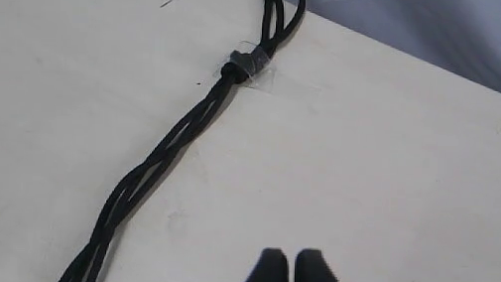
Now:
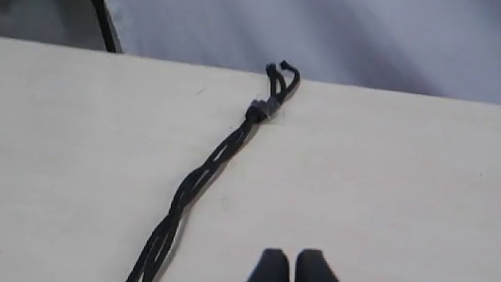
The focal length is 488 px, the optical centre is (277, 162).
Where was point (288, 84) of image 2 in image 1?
[287, 21]
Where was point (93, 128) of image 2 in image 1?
[10, 46]
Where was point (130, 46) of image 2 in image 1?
out of view
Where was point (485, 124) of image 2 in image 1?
out of view
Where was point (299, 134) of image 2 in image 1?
[287, 115]
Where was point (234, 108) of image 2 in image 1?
[209, 47]
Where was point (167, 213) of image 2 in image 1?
[95, 230]
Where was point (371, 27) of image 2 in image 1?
out of view
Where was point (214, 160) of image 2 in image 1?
[169, 145]
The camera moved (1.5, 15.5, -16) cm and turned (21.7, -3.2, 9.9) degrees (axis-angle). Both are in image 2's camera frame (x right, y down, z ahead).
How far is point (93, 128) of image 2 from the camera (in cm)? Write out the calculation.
Match in image 1: (10, 46)
Lens distortion: small
Without the rotation = (10, 46) rotated by (-21.7, 3.2, -9.9) degrees = (45, 277)
Parallax in y = 277 - 128 = 149 px
Pixels from centre = 277 - 162 = 115 px
Depth = (focal length * move down - pixels from centre * move ahead) / parallax = (488 * 15.5 - 115 * (-16)) / 149 = (7564 - (-1840)) / 149 = 9404 / 149 = 63.1 cm
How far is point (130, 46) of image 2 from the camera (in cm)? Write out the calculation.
Match in image 1: out of view, so can't triangulate
Depth by eye: about 116.7 cm
